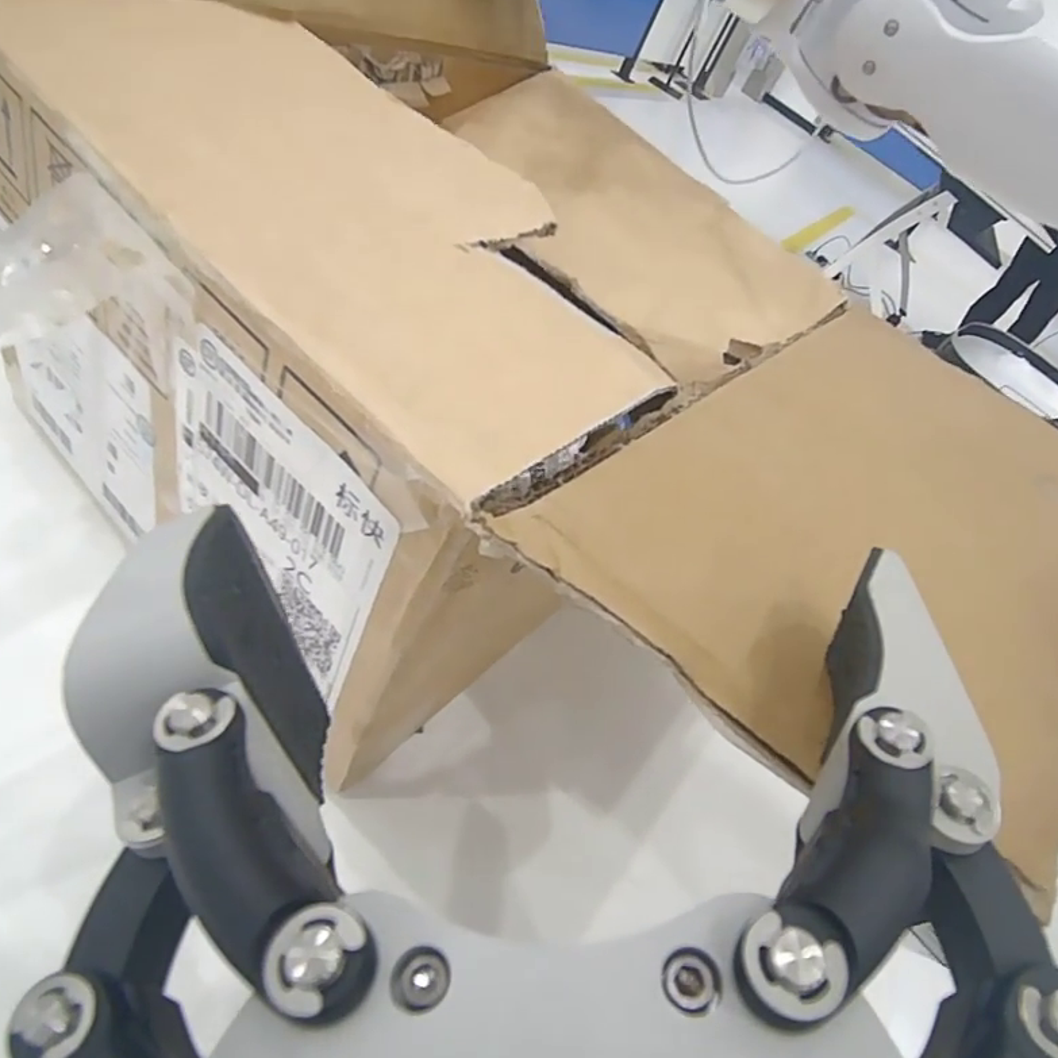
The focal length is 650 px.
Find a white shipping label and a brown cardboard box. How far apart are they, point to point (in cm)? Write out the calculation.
White shipping label: at (322, 533), depth ≈ 16.4 cm
Brown cardboard box: at (472, 330), depth ≈ 16.3 cm
Offset in the image plane ≈ 6.4 cm
Depth offset = 16.4 - 16.3 = 0.1 cm
Straight-line distance = √(offset in the image plane² + depth offset²) = √(6.4² + 0.1²) = 6.4 cm
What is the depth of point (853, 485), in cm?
19.6
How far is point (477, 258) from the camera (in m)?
0.18
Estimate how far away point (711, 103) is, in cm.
488.6
